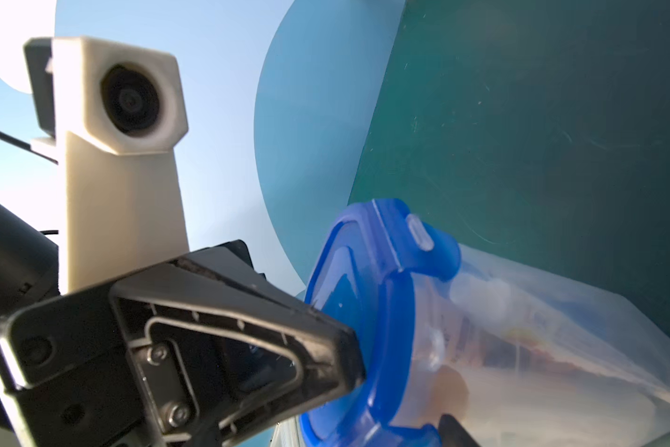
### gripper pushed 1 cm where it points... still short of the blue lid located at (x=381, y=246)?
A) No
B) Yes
B

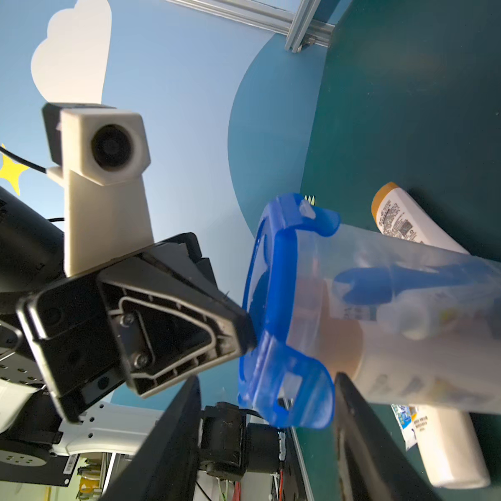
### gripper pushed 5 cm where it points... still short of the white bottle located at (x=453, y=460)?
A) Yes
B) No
B

